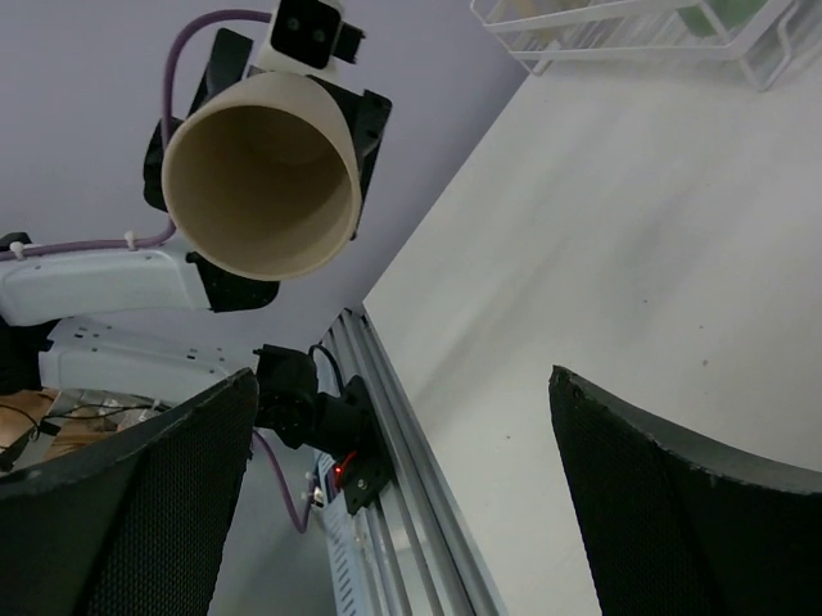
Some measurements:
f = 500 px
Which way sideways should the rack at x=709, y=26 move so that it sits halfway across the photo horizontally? Left.
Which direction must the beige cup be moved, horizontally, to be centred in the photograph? Right.
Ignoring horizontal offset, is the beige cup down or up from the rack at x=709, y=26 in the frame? Down.
